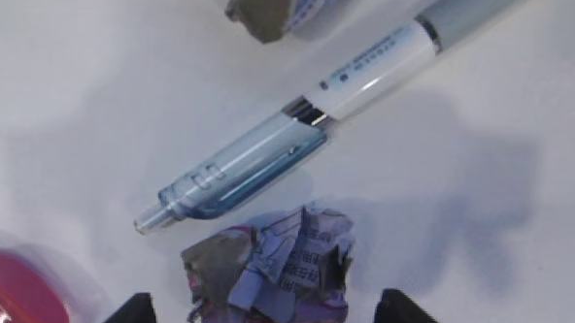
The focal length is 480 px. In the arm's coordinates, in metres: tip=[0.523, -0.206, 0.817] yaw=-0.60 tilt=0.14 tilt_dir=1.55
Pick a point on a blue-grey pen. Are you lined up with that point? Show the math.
Blue-grey pen: at (228, 178)
Going straight down, the gripper lands at: (261, 303)
Gap right in the image ≈ -0.011 m
Gap up in the image ≈ 0.028 m
Image right, in the arm's axes = (cos(yaw), sin(yaw)) = (cos(-0.60), sin(-0.60)) = (0.825, -0.565)
Image up, in the arm's axes = (-sin(yaw), cos(yaw)) = (0.565, 0.825)
Move = gap right × image right + gap up × image up = -0.011 × (0.825, -0.565) + 0.028 × (0.565, 0.825) = (0.007, 0.029) m
Goal = tip + move = (0.523, -0.206) + (0.007, 0.029) = (0.530, -0.177) m
Length of the move = √(0.007² + 0.029²) = 0.030 m
Lined up (within 0.02 m)? 0.030 ≥ 0.02, so no
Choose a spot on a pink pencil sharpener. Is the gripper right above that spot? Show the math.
Pink pencil sharpener: at (10, 317)
Going straight down, the gripper lands at: (261, 303)
Gap right in the image ≈ -0.072 m
Gap up in the image ≈ -0.010 m
Image right, in the arm's axes = (cos(yaw), sin(yaw)) = (cos(-0.60), sin(-0.60)) = (0.825, -0.565)
Image up, in the arm's axes = (-sin(yaw), cos(yaw)) = (0.565, 0.825)
Move = gap right × image right + gap up × image up = -0.072 × (0.825, -0.565) + (-0.010) × (0.565, 0.825) = (-0.065, 0.032) m
Goal = tip + move = (0.523, -0.206) + (-0.065, 0.032) = (0.458, -0.174) m
Length of the move = √((-0.065)² + 0.032²) = 0.072 m
Lined up (within 0.02 m)? 0.072 ≥ 0.02, so no
